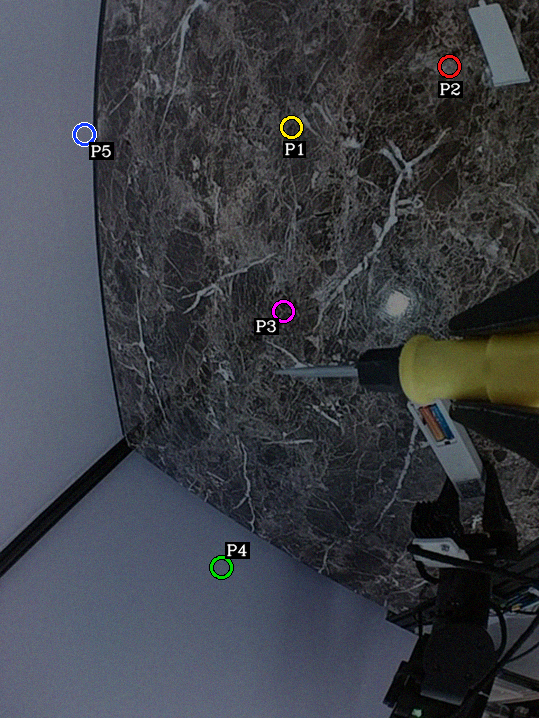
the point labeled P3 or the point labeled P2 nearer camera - The point labeled P2
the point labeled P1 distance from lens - 280 millimeters
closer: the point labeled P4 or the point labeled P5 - The point labeled P5
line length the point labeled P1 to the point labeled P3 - 185 millimeters
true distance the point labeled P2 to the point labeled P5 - 435 millimeters
